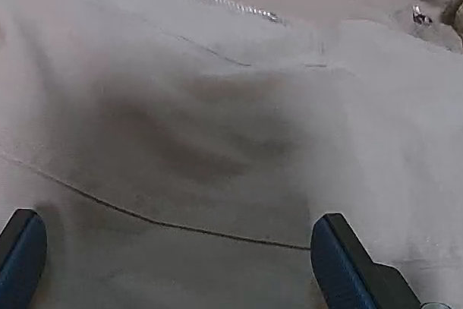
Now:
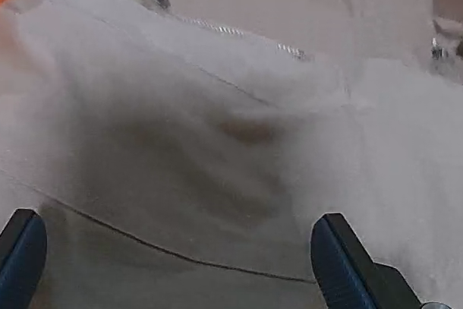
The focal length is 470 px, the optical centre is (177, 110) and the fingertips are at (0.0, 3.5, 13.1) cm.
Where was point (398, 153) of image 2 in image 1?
[375, 115]
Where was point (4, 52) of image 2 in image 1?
out of view
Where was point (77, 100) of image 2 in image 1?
[41, 64]
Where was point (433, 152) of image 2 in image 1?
[412, 114]
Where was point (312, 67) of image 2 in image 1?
[287, 30]
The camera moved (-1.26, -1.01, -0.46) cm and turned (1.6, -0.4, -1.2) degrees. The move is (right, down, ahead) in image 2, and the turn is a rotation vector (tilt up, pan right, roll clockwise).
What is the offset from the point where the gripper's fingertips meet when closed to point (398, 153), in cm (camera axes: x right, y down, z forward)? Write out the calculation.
In image 1: (375, 115)
Lens distortion: too large to triangulate
Depth ≈ 17.7 cm
Right of the camera ≈ 9.1 cm
Down from the camera ≈ 1.8 cm
Offset = (right, down, depth) - fingertips = (9.1, 1.8, 17.7) - (0.0, 3.5, 13.1) = (9.1, -1.7, 4.6) cm
If I closed now, would that point be between the fingertips? no
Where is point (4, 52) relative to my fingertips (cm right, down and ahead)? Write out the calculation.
In image 1: out of view, so can't triangulate
Depth ≈ 17.7 cm
Right of the camera ≈ -6.9 cm
Down from the camera ≈ -2.3 cm
Offset = (right, down, depth) - fingertips = (-6.9, -2.3, 17.7) - (0.0, 3.5, 13.1) = (-6.9, -5.8, 4.6) cm
If I closed now, would that point be between the fingertips? no
